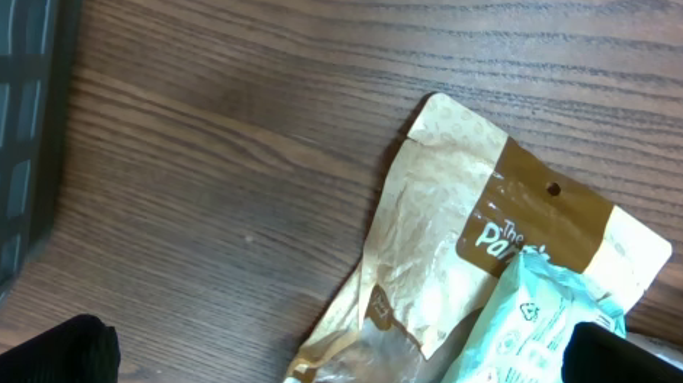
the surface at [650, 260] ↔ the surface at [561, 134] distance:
84 mm
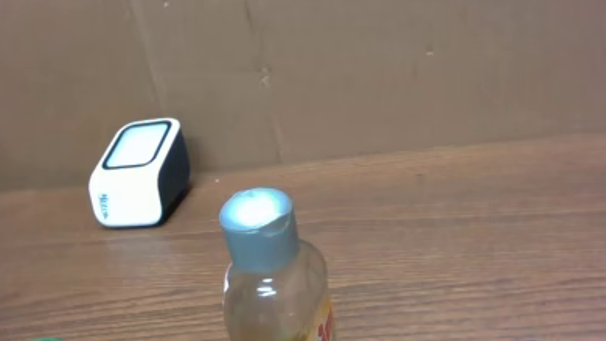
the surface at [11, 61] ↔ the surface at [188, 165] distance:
296 mm
